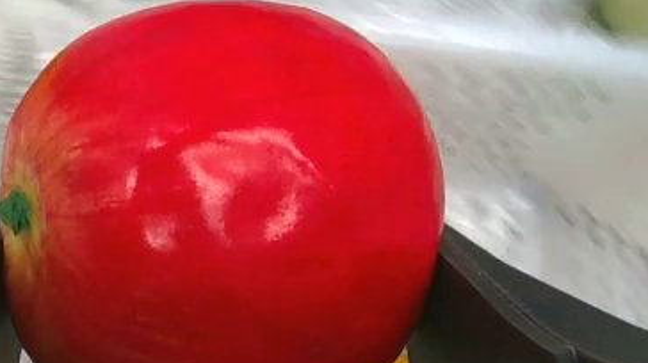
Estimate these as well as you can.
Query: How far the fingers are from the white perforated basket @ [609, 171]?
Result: 8.7in
